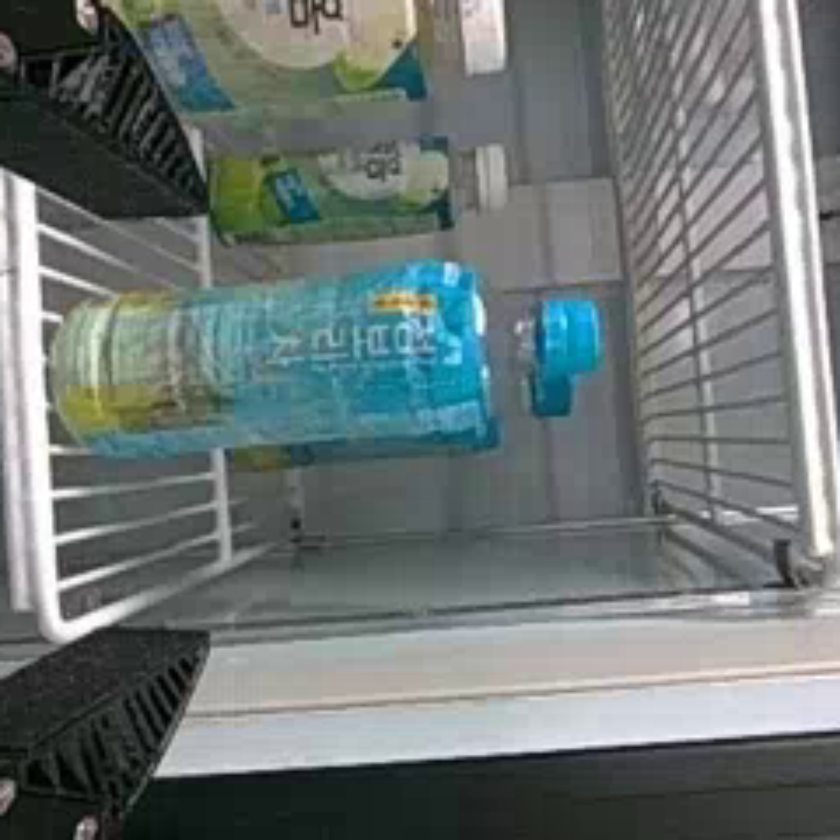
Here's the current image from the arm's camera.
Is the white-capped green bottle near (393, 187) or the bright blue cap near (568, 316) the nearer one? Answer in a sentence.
From the camera's viewpoint, the closer of the white-capped green bottle near (393, 187) and the bright blue cap near (568, 316) is the bright blue cap.
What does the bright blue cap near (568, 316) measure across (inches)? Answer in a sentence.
The width of the bright blue cap near (568, 316) is 0.9 inches.
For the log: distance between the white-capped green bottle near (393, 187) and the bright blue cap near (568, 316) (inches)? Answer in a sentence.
Between the white-capped green bottle near (393, 187) and the bright blue cap near (568, 316), the distance is 7.6 inches.
